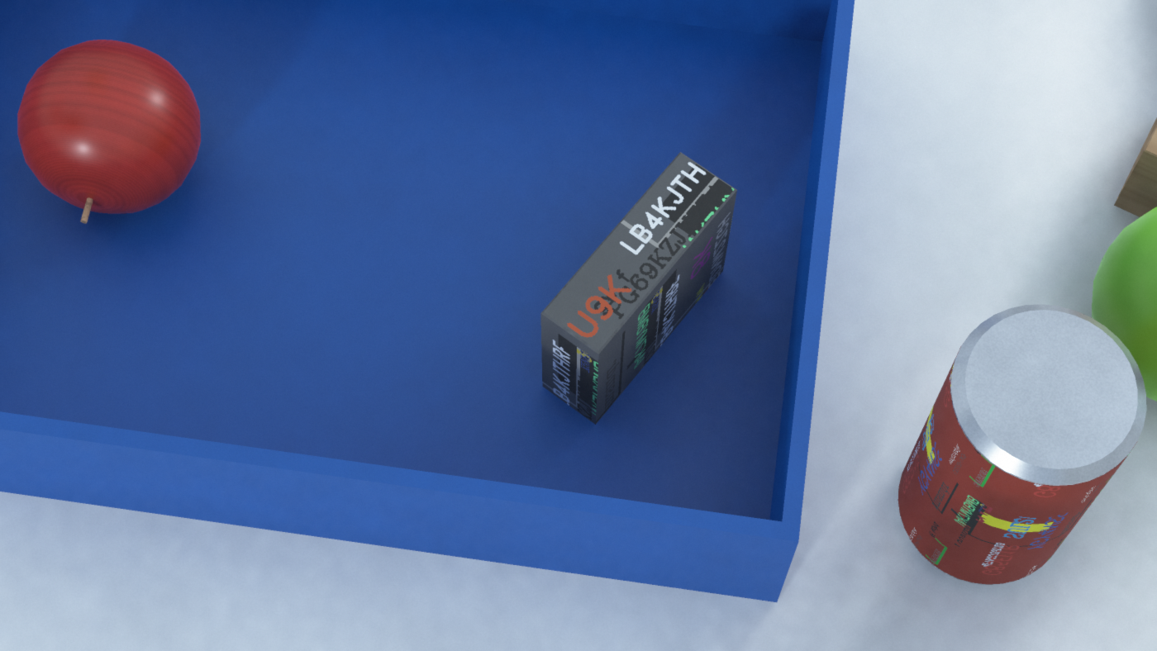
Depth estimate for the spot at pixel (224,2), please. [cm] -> 85.7 cm
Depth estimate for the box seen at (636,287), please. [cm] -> 72.1 cm
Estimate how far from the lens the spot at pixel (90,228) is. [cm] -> 81.0 cm
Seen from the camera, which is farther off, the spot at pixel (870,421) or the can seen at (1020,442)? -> the spot at pixel (870,421)
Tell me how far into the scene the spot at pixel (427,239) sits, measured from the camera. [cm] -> 80.9 cm
